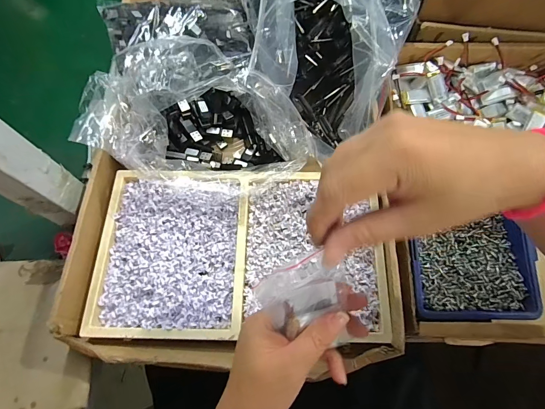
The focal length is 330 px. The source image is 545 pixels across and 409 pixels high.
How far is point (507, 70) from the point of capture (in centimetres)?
43.9

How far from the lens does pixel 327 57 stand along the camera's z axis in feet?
1.48

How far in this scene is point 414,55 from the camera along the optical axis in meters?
0.45

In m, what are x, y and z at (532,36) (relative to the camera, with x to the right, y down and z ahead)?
(0.346, -0.224, 0.430)

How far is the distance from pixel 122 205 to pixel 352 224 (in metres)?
0.32

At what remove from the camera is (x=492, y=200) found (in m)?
0.16

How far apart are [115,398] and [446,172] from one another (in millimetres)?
1156

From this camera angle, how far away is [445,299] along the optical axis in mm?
333

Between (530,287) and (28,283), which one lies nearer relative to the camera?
(530,287)

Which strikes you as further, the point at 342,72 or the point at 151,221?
the point at 342,72

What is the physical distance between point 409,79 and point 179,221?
1.226 feet

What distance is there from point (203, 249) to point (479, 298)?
30.4 centimetres

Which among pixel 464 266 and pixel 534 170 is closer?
pixel 534 170

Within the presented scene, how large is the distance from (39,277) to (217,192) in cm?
23.9

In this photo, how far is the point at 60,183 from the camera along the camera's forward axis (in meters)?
0.35

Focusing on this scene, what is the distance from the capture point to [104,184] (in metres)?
0.40

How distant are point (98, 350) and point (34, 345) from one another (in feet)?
0.36

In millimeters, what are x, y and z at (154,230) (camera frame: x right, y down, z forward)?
(-137, 30, 379)

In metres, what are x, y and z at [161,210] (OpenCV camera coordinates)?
(-0.132, 0.007, 0.388)

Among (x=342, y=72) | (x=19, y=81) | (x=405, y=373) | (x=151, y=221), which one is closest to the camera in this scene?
(x=151, y=221)

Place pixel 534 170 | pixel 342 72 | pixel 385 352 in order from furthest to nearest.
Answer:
pixel 342 72 > pixel 385 352 > pixel 534 170

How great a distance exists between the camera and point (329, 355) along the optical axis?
0.26 m

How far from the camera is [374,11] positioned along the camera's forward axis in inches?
14.09
